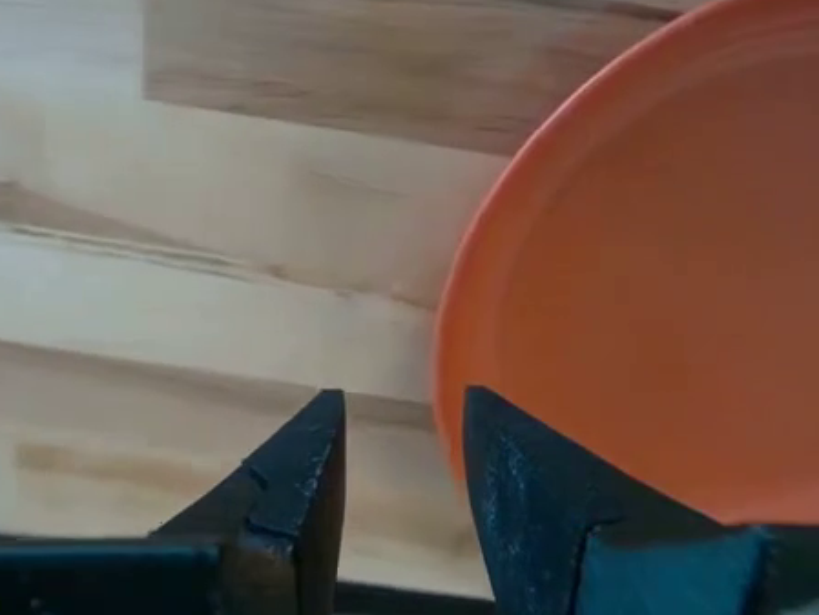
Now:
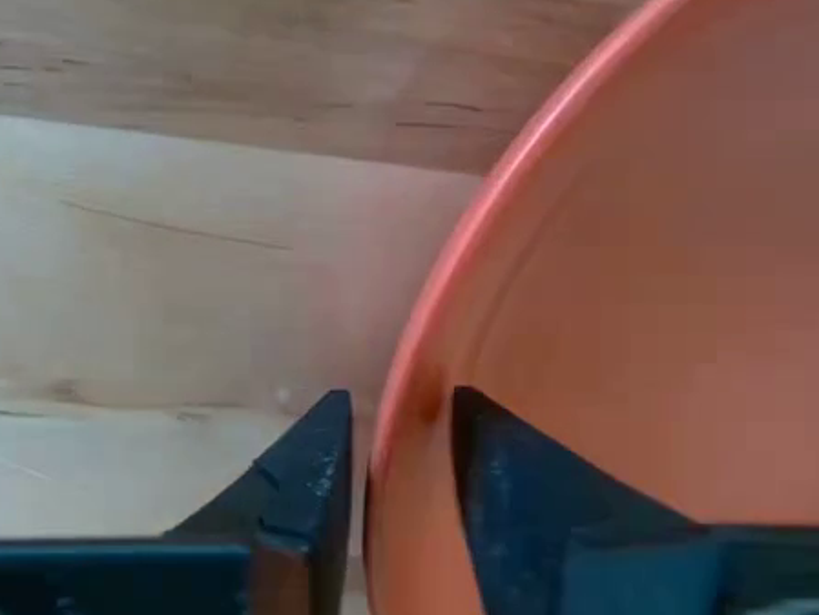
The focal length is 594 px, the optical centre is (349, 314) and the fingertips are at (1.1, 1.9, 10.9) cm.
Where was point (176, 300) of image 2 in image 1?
[341, 223]
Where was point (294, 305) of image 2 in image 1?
[408, 231]
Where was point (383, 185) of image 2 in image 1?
[467, 163]
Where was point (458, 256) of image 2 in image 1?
[476, 221]
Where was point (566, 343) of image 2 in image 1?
[583, 272]
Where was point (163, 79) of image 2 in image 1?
[348, 101]
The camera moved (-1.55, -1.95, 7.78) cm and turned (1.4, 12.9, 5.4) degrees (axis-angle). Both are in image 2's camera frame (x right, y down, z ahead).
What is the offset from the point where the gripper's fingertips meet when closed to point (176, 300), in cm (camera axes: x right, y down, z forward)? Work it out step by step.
Same point in image 1: (341, 223)
Lens distortion: small
With the camera's turn undone = (341, 223) rotated by (-1.4, -12.9, -5.4) degrees = (197, 243)
Disparity in y = 243 - 300 = -57 px
Pixels from centre = 243 - 314 = -71 px
Depth = (focal length * move down - pixels from centre * move ahead) / disparity = (594 * (-1.95) - (-71) * 7.78) / (-57) = (-1158.3 - (-552.38)) / (-57) = -605.92 / (-57) = 10.6 cm
Right of the camera = (x - centre x) * depth / focal length = (176 - 349) * 10.6 / 594 = -3.1 cm
Down from the camera = (y - centre y) * depth / focal length = (300 - 314) * 10.6 / 594 = -0.2 cm
Offset = (right, down, depth) - fingertips = (-3.1, -0.2, 10.6) - (1.1, 1.9, 10.9) = (-4.2, -2.1, -0.3) cm
If I closed now, would that point be between the fingertips? no
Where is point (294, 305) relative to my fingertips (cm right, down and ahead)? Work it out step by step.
Same point in image 1: (408, 231)
Lens distortion: small
With the camera's turn undone = (408, 231) rotated by (-1.4, -12.9, -5.4) degrees = (266, 247)
Disparity in y = 247 - 305 = -58 px
Pixels from centre = 247 - 314 = -67 px
Depth = (focal length * move down - pixels from centre * move ahead) / disparity = (594 * (-1.95) - (-67) * 7.78) / (-58) = (-1158.3 - (-521.26)) / (-58) = -637.04 / (-58) = 11.0 cm
Right of the camera = (x - centre x) * depth / focal length = (294 - 349) * 11.0 / 594 = -1.0 cm
Down from the camera = (y - centre y) * depth / focal length = (305 - 314) * 11.0 / 594 = -0.2 cm
Offset = (right, down, depth) - fingertips = (-1.0, -0.2, 11.0) - (1.1, 1.9, 10.9) = (-2.1, -2.1, 0.1) cm
If I closed now, would that point be between the fingertips? no
